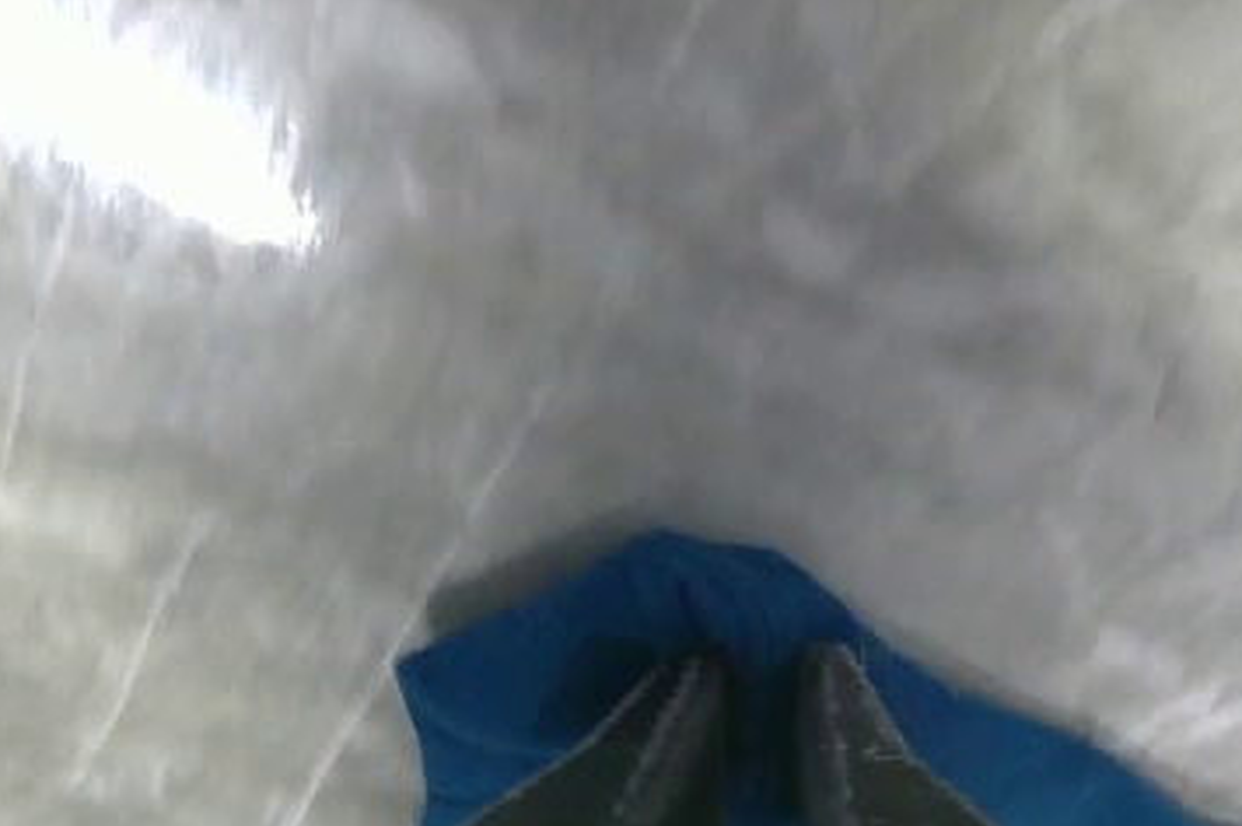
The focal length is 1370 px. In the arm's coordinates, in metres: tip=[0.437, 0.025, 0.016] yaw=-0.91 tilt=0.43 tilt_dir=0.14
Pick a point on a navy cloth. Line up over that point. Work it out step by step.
Navy cloth: pixel (505, 691)
Where the gripper would land: (754, 652)
Error right in the image ≈ -0.027 m
Error up in the image ≈ -0.002 m
Image right, in the arm's axes = (cos(yaw), sin(yaw)) = (cos(-0.91), sin(-0.91)) = (0.614, -0.790)
Image up, in the arm's axes = (-sin(yaw), cos(yaw)) = (0.790, 0.614)
Move = error right · image right + error up · image up = -0.027 · (0.614, -0.790) + (-0.002) · (0.790, 0.614) = (-0.018, 0.020) m
New position = tip + move = (0.437, 0.025) + (-0.018, 0.020) = (0.419, 0.045) m
Length of the move = √((-0.018)² + 0.020²) = 0.027 m
Lined up to begin with (within 0.02 m)? 0.027 ≥ 0.02, so no
